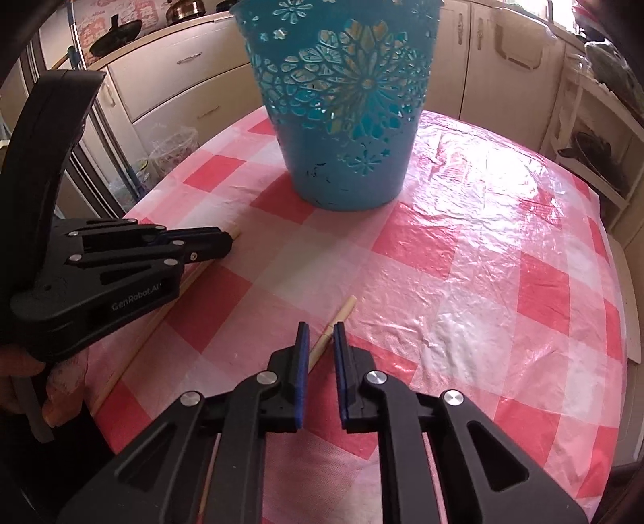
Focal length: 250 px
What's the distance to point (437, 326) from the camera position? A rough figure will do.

~0.13 metres.

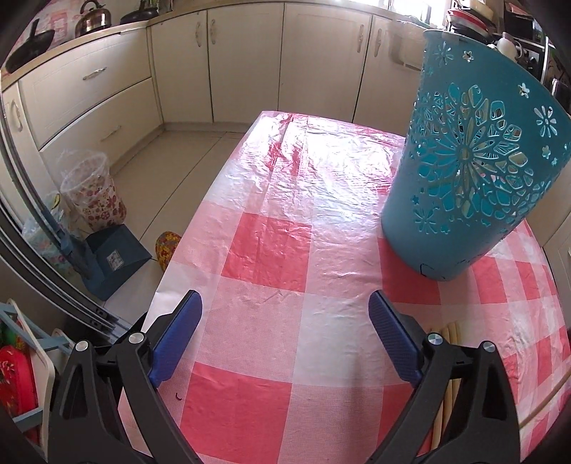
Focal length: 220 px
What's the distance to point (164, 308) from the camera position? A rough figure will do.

~0.11 metres.

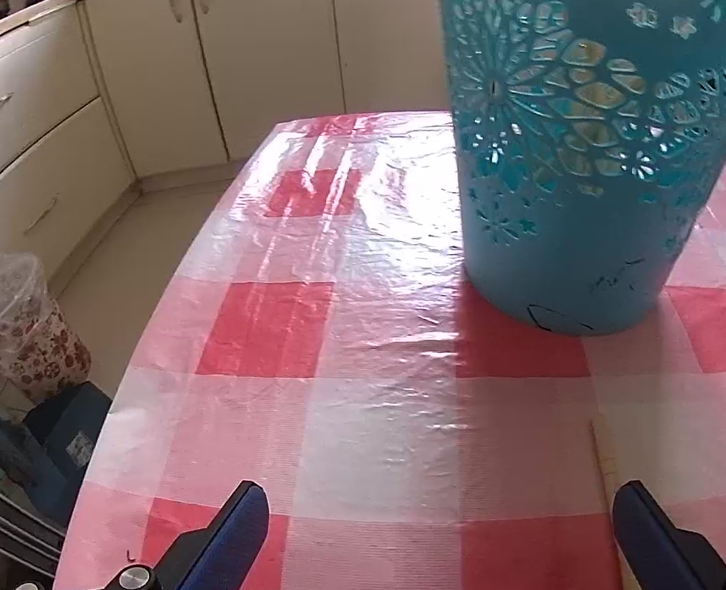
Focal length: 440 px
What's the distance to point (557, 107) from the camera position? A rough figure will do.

~0.11 metres.

